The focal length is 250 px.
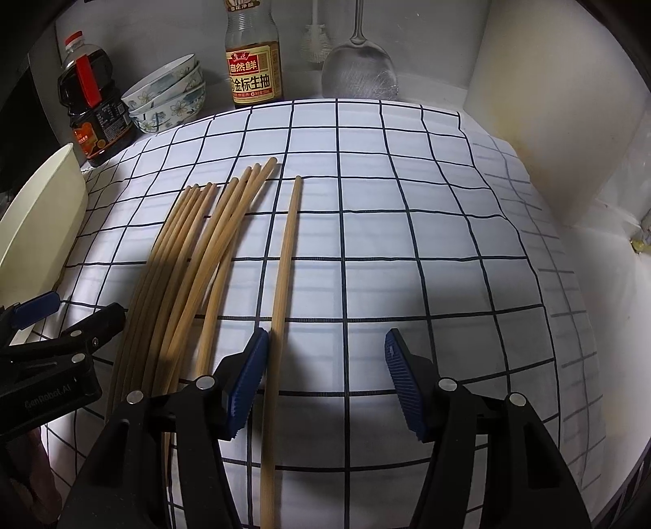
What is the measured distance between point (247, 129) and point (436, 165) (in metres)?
0.193

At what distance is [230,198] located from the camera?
0.573ft

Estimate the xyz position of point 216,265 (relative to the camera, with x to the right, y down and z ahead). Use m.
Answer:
(-0.069, -0.008, 0.147)

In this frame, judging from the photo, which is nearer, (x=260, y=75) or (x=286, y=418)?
(x=286, y=418)

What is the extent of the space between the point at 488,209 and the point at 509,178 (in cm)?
8.6

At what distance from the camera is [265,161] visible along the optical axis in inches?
7.95

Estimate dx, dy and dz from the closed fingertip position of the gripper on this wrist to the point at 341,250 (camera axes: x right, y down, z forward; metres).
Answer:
(0.008, -0.053, 0.025)

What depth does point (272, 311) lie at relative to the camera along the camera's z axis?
13.2cm

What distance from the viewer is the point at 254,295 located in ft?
0.454

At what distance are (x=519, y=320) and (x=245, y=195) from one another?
21.0 cm

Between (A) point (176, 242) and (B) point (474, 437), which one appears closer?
(B) point (474, 437)

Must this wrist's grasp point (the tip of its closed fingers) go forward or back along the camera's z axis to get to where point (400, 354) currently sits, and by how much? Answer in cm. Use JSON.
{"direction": "back", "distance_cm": 3.2}

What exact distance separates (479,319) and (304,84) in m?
0.369

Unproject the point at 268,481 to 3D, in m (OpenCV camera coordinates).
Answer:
(-0.027, 0.095, 0.086)

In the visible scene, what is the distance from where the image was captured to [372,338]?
12.7 cm

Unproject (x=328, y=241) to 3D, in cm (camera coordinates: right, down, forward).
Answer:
(0.1, -2.3, 15.7)

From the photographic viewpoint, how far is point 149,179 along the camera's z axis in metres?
0.202

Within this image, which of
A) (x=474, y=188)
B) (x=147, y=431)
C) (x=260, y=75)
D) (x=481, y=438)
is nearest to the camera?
(x=147, y=431)

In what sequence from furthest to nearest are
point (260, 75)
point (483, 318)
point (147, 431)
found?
point (260, 75)
point (483, 318)
point (147, 431)

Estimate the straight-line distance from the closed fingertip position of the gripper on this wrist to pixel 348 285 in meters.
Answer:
0.036

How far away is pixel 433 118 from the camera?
21.8 cm

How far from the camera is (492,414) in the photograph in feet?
0.199

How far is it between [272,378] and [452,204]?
17.5cm

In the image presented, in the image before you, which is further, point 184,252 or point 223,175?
point 223,175

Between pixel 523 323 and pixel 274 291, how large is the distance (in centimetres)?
15.9

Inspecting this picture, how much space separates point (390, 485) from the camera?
87 millimetres

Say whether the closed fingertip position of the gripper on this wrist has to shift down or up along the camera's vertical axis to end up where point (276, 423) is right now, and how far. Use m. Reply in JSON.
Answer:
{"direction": "down", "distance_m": 0.034}
